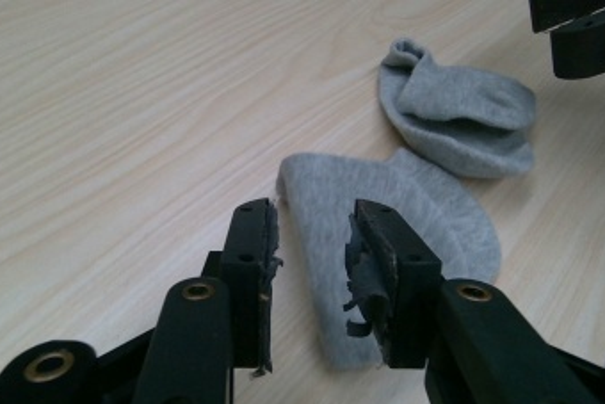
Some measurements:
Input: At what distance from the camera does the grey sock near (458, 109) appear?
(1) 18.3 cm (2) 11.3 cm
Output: (1) 18.3 cm
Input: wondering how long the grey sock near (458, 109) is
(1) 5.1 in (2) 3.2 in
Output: (2) 3.2 in
